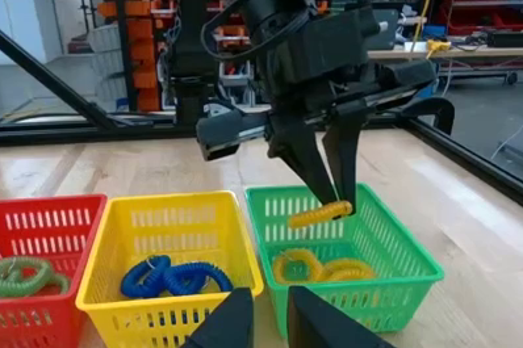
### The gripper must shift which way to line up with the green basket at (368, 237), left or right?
right

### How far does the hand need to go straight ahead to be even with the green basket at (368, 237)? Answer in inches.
9.4 in

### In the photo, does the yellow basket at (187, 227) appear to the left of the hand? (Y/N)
Y

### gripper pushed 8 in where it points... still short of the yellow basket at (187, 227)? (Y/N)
Y

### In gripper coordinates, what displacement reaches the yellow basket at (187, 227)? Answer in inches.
left: 1.8 in, down: 2.9 in, forward: 10.3 in

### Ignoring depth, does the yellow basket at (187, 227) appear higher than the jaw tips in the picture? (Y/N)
Y

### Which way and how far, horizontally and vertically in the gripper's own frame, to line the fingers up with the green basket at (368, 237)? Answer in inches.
right: 4.2 in, down: 2.9 in

